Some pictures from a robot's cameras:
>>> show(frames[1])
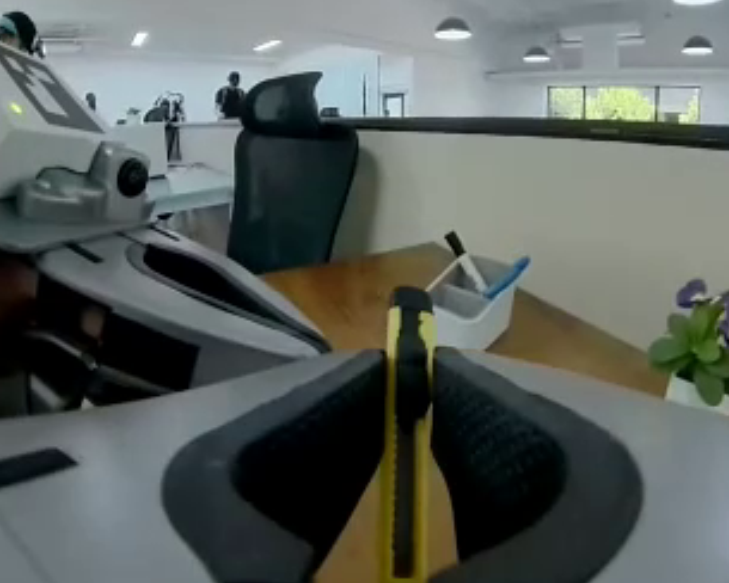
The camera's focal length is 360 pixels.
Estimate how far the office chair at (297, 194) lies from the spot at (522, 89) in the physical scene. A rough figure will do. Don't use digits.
Eighteen feet

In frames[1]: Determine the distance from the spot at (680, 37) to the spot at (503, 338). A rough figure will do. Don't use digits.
Twenty-one feet

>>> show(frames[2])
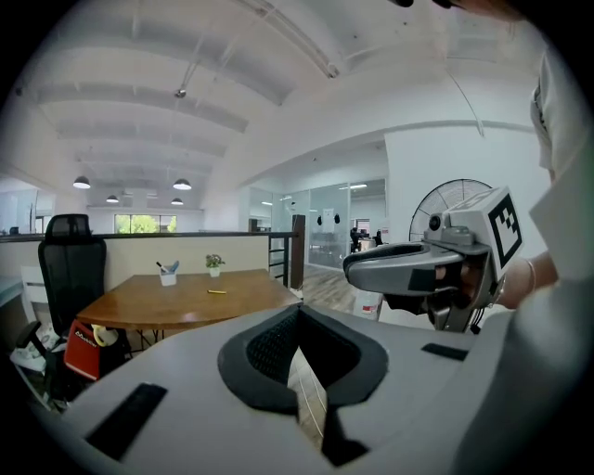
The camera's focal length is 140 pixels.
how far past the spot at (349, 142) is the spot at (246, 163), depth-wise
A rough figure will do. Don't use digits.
Five feet

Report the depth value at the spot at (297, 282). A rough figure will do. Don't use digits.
Seven feet

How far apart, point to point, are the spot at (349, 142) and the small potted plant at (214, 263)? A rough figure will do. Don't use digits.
Seven feet

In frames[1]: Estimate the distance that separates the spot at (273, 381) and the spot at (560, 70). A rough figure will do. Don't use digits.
Twenty feet

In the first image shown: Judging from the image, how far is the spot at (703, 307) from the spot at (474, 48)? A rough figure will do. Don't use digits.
Twenty feet

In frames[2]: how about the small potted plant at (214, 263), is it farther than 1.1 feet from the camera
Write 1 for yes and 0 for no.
1

